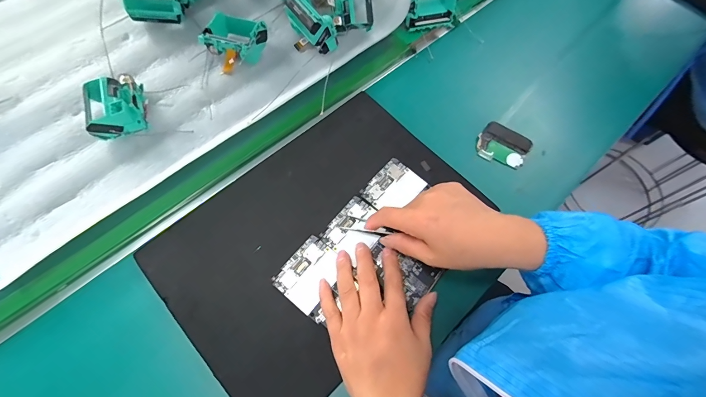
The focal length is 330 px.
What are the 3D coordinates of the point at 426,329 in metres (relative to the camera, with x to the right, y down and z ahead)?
(0.072, 0.129, 0.325)

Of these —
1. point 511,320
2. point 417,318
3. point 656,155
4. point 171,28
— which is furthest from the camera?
point 656,155

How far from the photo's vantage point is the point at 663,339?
0.629 ft

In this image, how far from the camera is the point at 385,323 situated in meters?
0.307

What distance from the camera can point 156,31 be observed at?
48.8 cm

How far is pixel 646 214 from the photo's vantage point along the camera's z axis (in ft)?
3.900

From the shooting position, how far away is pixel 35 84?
0.446 m

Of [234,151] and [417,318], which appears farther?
[234,151]

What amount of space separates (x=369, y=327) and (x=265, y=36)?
1.305ft

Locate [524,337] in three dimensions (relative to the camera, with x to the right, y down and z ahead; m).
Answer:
(0.131, 0.106, 0.249)

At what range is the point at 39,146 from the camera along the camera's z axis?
16.06 inches

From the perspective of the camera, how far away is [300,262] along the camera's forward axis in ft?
1.185

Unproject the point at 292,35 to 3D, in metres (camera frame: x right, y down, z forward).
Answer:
(-0.087, -0.237, 0.486)

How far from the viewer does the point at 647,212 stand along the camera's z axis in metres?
1.186

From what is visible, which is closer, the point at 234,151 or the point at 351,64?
the point at 234,151

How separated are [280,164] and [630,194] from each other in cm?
155.2

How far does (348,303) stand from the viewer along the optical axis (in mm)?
319

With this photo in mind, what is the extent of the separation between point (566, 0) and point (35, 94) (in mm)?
946

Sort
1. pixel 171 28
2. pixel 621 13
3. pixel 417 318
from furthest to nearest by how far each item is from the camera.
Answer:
pixel 621 13 > pixel 171 28 > pixel 417 318

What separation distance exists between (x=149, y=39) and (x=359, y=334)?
491mm

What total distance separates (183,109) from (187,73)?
6.3cm

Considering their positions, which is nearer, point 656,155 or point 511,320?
point 511,320

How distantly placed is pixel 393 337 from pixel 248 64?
1.279 ft
